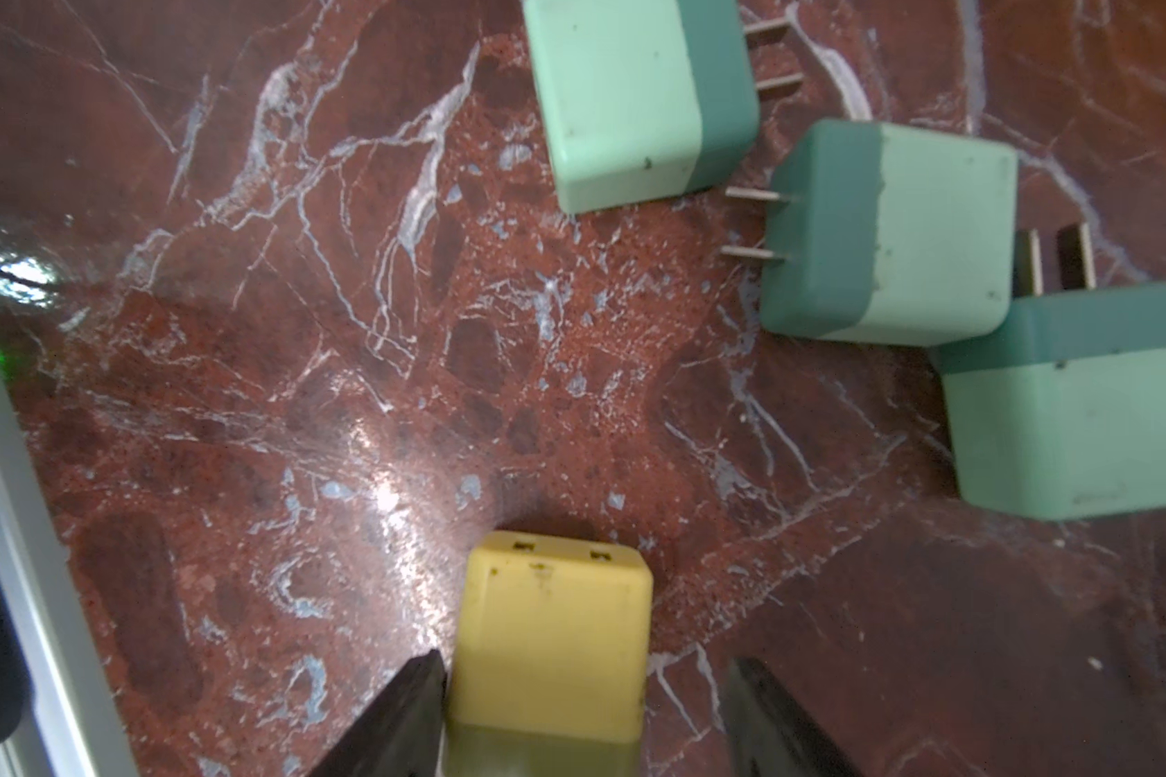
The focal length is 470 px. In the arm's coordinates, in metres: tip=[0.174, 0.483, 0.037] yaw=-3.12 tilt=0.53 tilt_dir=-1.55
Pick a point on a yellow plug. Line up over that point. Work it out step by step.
Yellow plug: pixel (551, 624)
Where the gripper would land: (583, 677)
Error right in the image: about -0.006 m
Error up in the image: about 0.010 m
Image right, in the arm's axes = (cos(yaw), sin(yaw)) = (cos(-3.12), sin(-3.12)) = (-1.000, -0.022)
Image up, in the arm's axes = (-sin(yaw), cos(yaw)) = (0.022, -1.000)
Move = error right * image right + error up * image up = -0.006 * (-1.000, -0.022) + 0.010 * (0.022, -1.000) = (0.006, -0.010) m
Target = tip + move = (0.174, 0.483) + (0.006, -0.010) = (0.180, 0.473) m
Distance to move = sqrt(0.006^2 + (-0.010)^2) = 0.012 m
Already lined up (within 0.02 m)? 0.012 < 0.02, so yes
